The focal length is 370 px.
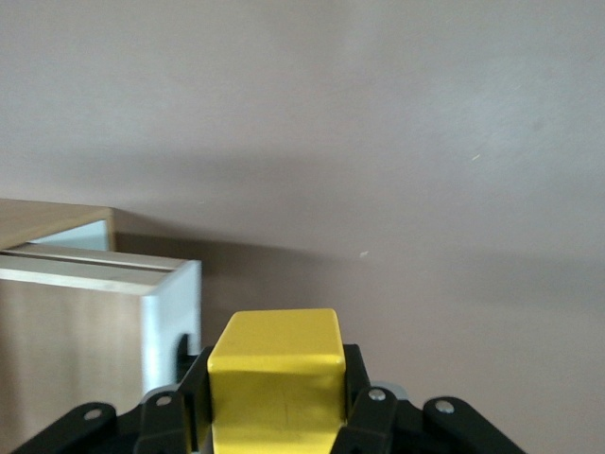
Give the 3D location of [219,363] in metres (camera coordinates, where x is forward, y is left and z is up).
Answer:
(0.134, 0.031, -0.050)

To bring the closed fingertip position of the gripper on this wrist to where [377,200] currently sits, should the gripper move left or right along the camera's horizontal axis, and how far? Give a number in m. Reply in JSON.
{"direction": "right", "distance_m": 0.090}

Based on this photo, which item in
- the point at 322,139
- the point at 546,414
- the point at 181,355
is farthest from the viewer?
the point at 546,414

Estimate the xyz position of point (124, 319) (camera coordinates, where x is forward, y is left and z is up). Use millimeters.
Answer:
(335, 166, -84)

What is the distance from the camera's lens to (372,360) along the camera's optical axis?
441 millimetres

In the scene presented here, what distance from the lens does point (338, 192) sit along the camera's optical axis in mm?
402

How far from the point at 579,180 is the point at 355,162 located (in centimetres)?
22.3

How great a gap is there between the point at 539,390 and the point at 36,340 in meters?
0.541

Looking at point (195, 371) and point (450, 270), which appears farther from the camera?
point (450, 270)

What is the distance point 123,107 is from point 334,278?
0.312 m

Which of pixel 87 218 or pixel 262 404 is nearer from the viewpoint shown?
pixel 262 404

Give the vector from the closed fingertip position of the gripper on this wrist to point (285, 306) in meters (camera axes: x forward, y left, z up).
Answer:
(0.278, 0.013, -0.035)

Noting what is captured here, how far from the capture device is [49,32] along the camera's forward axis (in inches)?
16.13

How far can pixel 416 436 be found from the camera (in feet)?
0.335

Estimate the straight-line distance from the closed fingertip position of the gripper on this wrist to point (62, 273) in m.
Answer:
0.210

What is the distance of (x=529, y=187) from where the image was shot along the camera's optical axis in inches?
14.63

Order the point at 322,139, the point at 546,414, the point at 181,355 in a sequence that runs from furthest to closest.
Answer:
the point at 546,414
the point at 322,139
the point at 181,355

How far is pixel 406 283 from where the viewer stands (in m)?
0.413

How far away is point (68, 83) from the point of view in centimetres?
42.0

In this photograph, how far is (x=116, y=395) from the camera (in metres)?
0.350

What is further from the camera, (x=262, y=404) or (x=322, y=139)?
(x=322, y=139)

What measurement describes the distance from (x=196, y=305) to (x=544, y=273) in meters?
0.359

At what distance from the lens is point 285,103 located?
39.0 cm

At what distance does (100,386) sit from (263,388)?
0.299 meters

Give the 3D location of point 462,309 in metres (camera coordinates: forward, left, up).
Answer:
(0.410, -0.178, -0.092)

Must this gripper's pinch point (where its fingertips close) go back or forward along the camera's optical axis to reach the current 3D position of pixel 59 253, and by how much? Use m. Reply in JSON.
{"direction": "forward", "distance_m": 0.155}

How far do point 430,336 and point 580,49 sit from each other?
32.4 centimetres
